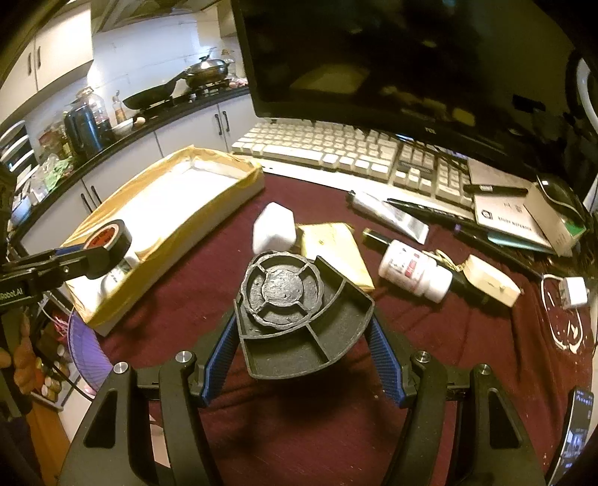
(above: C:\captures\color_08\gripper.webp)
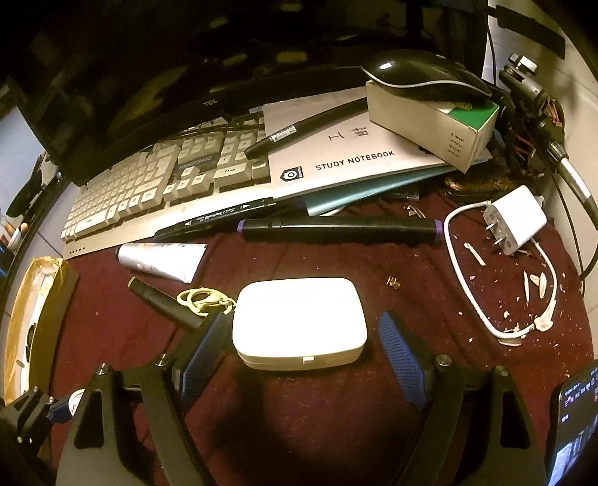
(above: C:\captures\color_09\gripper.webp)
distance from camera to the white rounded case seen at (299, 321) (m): 0.105
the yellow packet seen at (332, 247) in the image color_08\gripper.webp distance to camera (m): 0.197
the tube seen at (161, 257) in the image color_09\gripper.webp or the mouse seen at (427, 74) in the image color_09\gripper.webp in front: mouse
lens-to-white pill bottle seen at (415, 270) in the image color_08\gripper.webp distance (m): 0.169
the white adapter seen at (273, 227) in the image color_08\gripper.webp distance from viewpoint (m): 0.198
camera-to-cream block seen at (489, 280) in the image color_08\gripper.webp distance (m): 0.151
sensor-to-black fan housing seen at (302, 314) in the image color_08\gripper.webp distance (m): 0.103
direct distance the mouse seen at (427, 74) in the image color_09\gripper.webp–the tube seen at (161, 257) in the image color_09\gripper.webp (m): 0.247
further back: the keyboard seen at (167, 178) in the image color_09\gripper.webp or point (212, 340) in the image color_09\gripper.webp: keyboard seen at (167, 178) in the image color_09\gripper.webp
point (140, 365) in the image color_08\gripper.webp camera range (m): 0.148
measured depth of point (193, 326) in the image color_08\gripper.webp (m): 0.178
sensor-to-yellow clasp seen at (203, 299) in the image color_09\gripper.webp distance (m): 0.142
